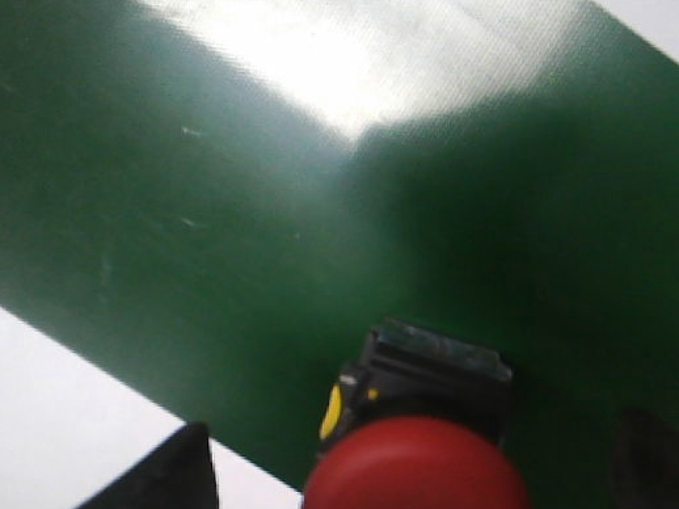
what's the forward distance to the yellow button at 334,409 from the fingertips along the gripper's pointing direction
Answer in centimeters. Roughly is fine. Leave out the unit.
1
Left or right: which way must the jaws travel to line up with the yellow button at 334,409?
left
